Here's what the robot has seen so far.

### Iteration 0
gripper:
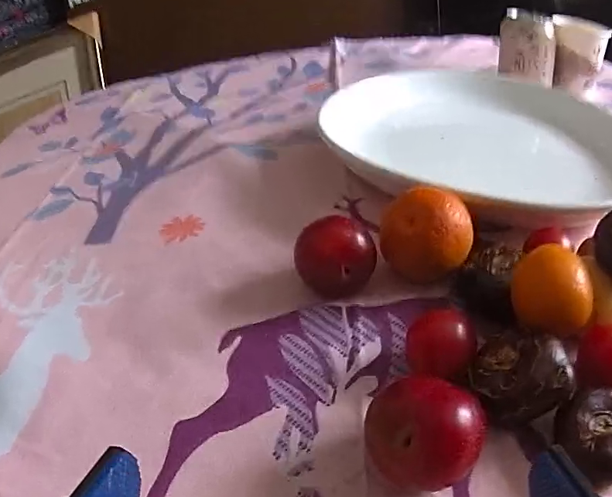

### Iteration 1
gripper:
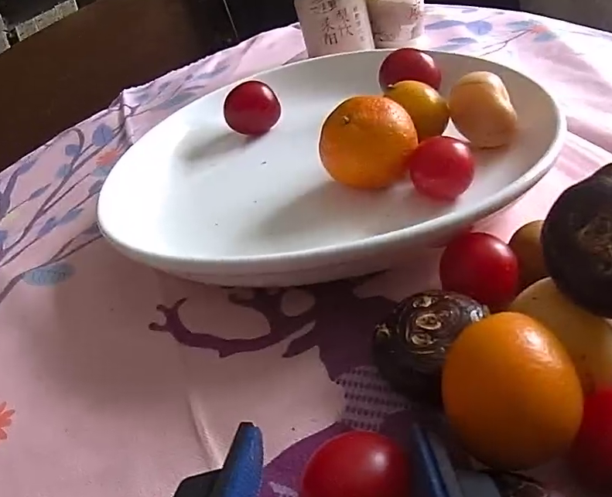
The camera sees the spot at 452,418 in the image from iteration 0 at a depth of 138 mm.
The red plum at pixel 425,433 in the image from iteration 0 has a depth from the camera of 138 mm.
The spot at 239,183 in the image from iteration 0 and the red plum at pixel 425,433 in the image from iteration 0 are 248 mm apart.
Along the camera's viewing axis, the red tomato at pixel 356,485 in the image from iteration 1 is 105 mm out.
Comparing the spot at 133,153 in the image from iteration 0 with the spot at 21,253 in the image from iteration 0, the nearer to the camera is the spot at 21,253 in the image from iteration 0.
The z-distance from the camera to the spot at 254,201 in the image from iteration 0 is 321 mm.
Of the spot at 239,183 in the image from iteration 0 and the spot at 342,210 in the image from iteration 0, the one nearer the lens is the spot at 342,210 in the image from iteration 0.
